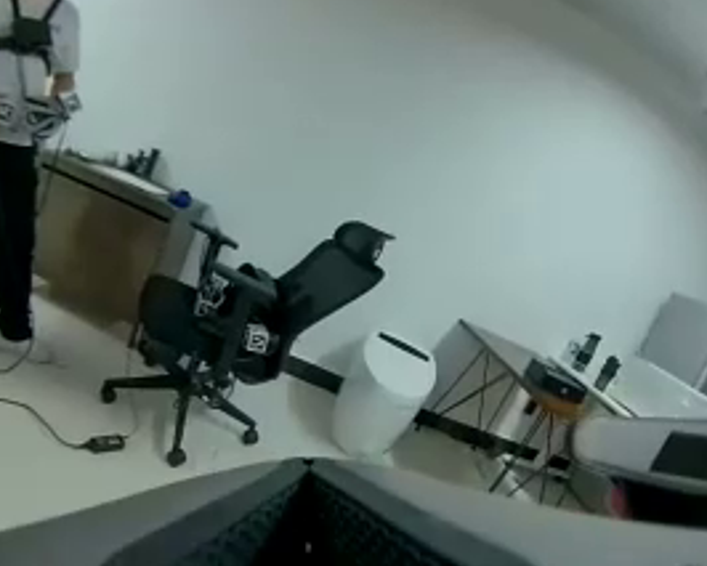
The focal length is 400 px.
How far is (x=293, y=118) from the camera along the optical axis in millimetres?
2027

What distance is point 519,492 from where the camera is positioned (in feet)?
7.32

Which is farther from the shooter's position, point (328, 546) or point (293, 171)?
point (293, 171)

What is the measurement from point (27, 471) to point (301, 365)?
5.183ft

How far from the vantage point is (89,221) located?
1677 millimetres

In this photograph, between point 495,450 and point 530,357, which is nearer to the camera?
point 530,357

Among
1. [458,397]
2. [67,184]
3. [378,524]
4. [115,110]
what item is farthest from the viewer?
[458,397]

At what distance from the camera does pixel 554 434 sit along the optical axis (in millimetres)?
2525

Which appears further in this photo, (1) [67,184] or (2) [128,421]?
(1) [67,184]

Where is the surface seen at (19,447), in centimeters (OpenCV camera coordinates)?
(-101.0, 53.2, 95.5)

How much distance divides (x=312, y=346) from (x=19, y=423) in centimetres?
155.8

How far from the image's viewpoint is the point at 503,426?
2526mm

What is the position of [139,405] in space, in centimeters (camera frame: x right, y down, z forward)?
(-84.1, 50.2, 144.2)

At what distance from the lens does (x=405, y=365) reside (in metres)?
1.98

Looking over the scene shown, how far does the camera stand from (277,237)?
2169 mm

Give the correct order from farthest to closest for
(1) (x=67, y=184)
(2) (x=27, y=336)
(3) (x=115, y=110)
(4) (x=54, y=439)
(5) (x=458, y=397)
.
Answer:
1. (5) (x=458, y=397)
2. (3) (x=115, y=110)
3. (1) (x=67, y=184)
4. (2) (x=27, y=336)
5. (4) (x=54, y=439)

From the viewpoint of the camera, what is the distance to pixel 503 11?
197.5cm

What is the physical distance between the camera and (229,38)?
1890mm

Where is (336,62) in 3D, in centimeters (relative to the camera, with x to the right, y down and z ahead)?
(-7.0, -117.5, 197.4)

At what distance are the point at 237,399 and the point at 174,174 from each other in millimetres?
1266

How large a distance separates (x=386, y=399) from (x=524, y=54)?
78.80 inches

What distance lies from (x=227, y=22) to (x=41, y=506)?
2.31 m

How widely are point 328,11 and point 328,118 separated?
0.59 metres
